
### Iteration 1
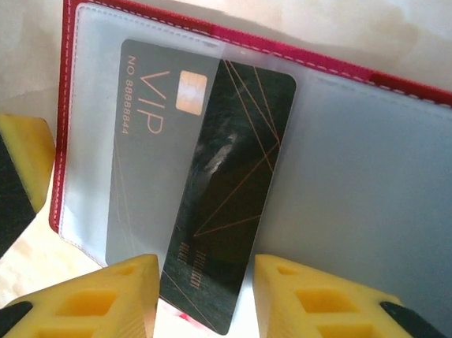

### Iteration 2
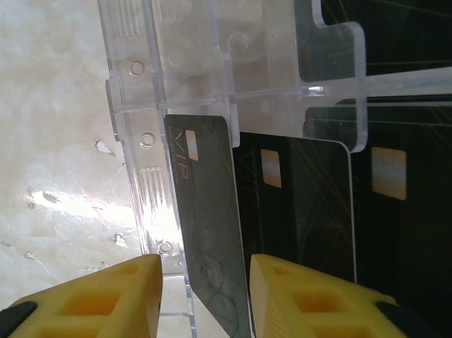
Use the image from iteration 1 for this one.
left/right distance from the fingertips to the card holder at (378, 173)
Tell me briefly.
It comes to 1.6 inches to the right.
